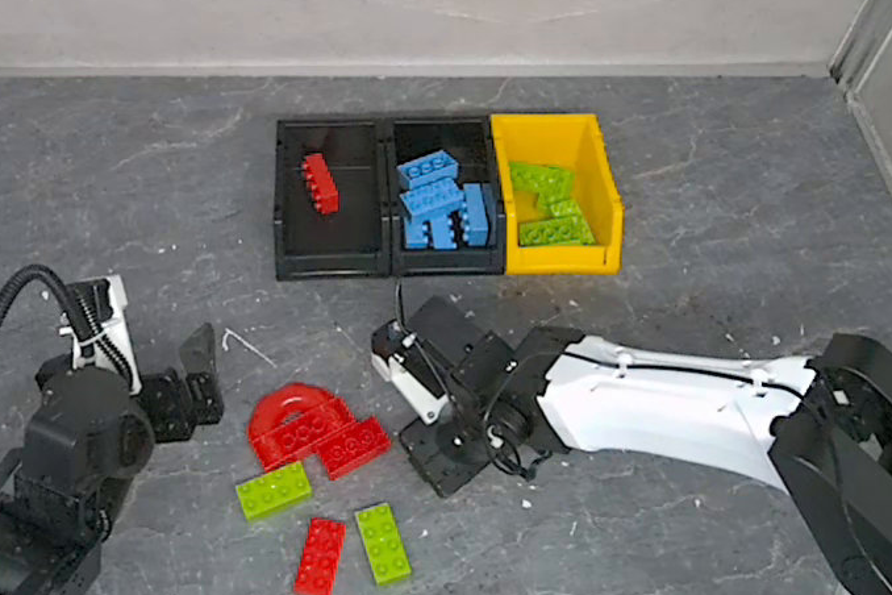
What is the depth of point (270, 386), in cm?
95.5
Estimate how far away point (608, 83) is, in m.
1.22
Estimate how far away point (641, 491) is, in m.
0.89
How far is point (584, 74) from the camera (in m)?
1.24
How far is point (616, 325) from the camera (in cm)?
100.8
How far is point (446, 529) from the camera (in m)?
0.87
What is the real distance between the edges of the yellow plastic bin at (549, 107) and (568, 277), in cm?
19.7
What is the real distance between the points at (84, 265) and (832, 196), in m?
0.86
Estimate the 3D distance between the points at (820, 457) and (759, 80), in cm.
85.7
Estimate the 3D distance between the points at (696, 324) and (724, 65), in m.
0.42
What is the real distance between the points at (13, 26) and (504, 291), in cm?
68.9
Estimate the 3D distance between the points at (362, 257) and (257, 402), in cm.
18.4
